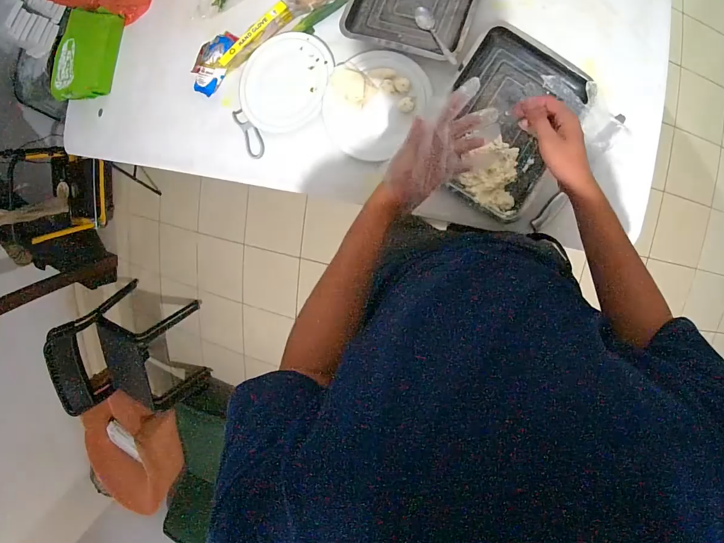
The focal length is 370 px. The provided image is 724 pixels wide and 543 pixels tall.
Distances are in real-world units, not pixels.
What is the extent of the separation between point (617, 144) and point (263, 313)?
1.58m

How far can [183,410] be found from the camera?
1633mm

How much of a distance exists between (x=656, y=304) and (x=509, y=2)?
651 mm

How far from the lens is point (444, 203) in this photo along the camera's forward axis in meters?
0.67

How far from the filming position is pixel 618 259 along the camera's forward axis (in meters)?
0.38

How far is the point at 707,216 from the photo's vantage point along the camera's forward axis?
1.11m

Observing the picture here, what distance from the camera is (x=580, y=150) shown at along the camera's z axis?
0.39 m

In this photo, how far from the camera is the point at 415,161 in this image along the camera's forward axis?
429 mm

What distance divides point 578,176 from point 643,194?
0.36 meters

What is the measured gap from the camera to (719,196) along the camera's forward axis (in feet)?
3.53

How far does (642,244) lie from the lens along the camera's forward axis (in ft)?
4.05

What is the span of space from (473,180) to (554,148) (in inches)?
10.74

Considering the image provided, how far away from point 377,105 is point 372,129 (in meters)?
0.05

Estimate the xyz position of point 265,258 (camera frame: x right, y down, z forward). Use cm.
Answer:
(-43.2, -5.1, 162.2)

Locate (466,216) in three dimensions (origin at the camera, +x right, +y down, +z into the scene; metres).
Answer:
(0.194, -0.103, 0.663)

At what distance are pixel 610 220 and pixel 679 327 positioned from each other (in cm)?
16.4

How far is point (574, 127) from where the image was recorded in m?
0.38

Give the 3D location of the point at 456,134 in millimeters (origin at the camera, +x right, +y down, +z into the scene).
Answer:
(126, -189, 473)
